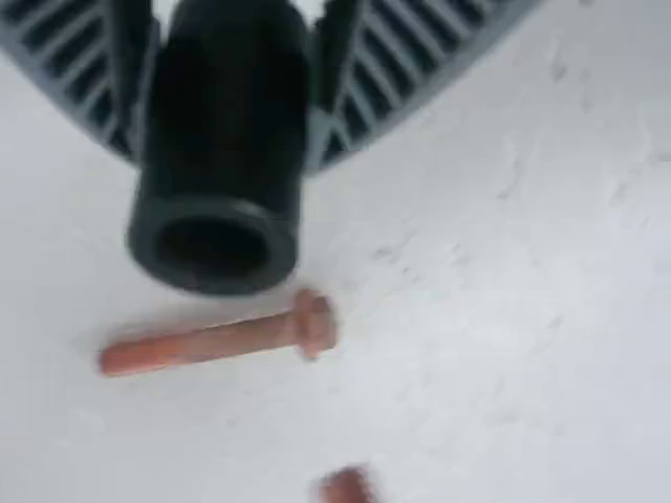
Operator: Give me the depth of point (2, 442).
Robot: About 9.7in from the camera.
